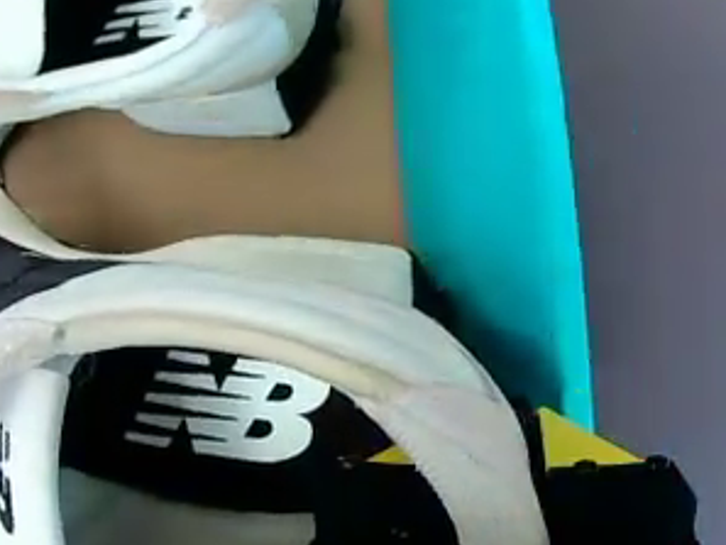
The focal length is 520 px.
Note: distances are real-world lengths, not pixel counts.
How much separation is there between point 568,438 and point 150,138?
212 millimetres

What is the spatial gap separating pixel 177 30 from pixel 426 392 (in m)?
0.17

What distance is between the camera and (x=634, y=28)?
25.1 cm

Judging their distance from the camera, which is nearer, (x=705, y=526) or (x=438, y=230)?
(x=438, y=230)

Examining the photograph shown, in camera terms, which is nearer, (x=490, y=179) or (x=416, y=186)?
(x=490, y=179)

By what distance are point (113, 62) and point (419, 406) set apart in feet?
0.44

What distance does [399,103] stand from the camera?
0.23m

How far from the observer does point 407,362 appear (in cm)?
7.7

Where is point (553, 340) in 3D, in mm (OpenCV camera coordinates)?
(44, 17, 116)

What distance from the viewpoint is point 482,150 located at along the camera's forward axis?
0.14 metres

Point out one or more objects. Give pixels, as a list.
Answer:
- shoe [179,358]

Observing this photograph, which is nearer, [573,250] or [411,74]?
[573,250]

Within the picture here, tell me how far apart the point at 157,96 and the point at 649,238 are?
262 millimetres

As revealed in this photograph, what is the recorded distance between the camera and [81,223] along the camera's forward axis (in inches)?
8.73

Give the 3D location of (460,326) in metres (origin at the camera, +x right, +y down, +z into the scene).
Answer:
(0.035, 0.020, 0.184)

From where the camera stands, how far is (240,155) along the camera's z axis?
22.8cm

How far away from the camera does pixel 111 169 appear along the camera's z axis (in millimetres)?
221

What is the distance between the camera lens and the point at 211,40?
135mm
